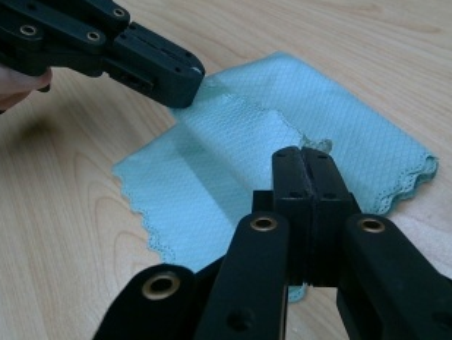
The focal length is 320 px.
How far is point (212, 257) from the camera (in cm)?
14.4
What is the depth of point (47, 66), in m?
0.133
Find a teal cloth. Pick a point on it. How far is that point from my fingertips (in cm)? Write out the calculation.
Where the fingertips would meet: pixel (298, 182), depth ≈ 11.2 cm
Teal cloth: pixel (215, 150), depth ≈ 14.8 cm
Forward = object depth − fingertip depth = 14.8 − 11.2 = 3.6 cm
Right of the fingertips ≈ -3.5 cm
Down from the fingertips ≈ -1.3 cm
Straight-line distance = √(forward² + right² + down²) = √(3.6² + (-3.5)² + (-1.3)²) = 5.2 cm
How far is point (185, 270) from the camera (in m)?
0.060
